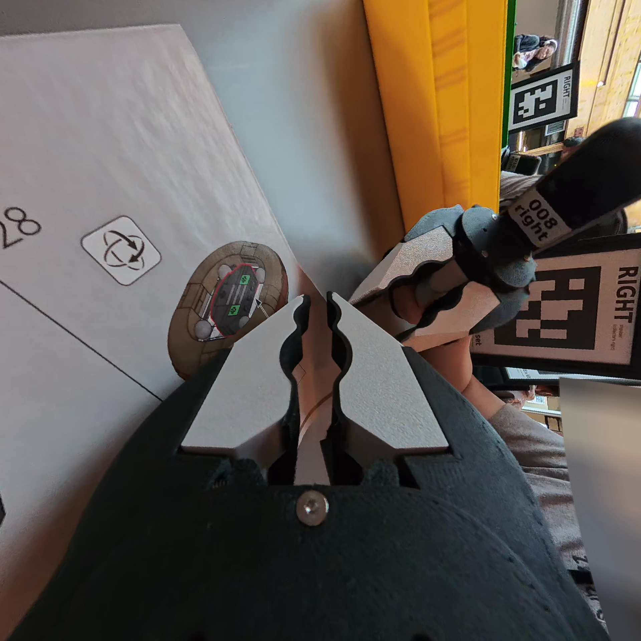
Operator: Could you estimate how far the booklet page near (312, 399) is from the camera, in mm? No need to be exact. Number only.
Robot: 170
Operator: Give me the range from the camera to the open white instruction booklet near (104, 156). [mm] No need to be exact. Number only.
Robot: 76
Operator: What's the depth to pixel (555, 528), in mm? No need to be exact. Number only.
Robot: 335
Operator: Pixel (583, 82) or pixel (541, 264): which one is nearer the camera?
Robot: pixel (541, 264)
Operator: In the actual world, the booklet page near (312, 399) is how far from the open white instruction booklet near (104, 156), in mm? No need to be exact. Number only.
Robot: 145
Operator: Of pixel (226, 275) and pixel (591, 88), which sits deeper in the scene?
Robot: pixel (591, 88)
